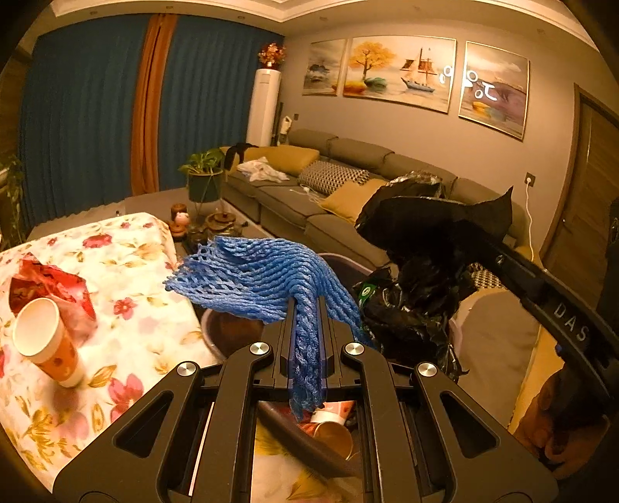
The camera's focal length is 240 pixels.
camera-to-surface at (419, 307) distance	0.4 feet
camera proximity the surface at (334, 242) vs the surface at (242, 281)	the surface at (242, 281)
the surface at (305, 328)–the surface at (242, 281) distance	0.2 feet
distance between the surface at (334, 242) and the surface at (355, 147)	3.8 feet
